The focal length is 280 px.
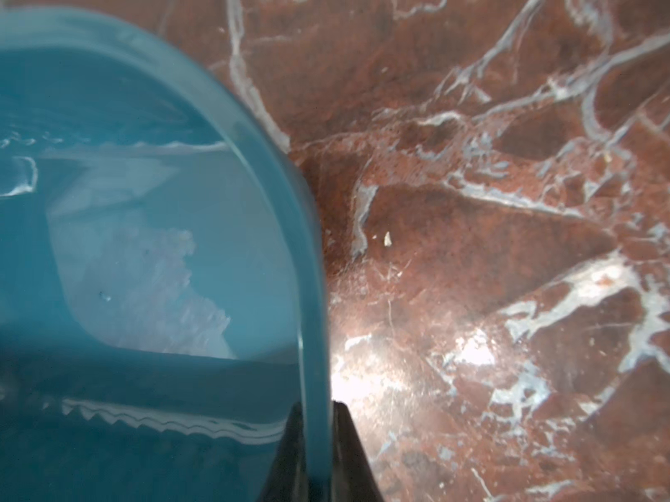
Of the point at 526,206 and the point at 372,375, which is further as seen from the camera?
the point at 372,375

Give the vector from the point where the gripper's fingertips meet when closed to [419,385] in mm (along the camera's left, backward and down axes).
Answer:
(-47, -47, 11)

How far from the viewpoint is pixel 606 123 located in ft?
0.364

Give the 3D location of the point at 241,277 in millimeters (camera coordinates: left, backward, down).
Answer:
(43, -127, 11)

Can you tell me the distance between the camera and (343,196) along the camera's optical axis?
123 millimetres

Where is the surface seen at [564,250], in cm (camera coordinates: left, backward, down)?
(-9.4, -12.2, 0.0)

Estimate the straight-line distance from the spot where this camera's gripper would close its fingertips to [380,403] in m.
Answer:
0.063

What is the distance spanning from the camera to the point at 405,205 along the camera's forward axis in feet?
0.402

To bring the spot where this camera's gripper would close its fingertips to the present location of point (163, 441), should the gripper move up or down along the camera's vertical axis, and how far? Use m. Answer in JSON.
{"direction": "down", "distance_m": 0.039}

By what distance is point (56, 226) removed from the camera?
0.133 m

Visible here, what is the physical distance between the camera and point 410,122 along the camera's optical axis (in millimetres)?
115

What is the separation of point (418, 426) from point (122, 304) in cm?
16.5

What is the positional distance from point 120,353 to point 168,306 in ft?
0.149

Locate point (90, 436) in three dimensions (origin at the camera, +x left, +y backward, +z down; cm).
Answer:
(12.7, -13.7, 9.0)

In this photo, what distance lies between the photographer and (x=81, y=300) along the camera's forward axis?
0.144 meters

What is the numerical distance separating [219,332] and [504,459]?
0.510 ft

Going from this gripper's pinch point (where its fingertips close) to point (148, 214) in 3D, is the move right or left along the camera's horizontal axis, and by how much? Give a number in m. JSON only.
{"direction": "left", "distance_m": 0.081}

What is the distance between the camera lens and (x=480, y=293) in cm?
12.9

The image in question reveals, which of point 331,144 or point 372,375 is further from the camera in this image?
point 372,375

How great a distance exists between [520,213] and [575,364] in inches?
2.79

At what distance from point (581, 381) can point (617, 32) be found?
130 mm

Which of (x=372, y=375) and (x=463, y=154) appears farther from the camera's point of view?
(x=372, y=375)

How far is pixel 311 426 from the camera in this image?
2.51 inches

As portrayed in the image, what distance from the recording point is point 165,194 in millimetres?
122

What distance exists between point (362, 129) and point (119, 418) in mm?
185
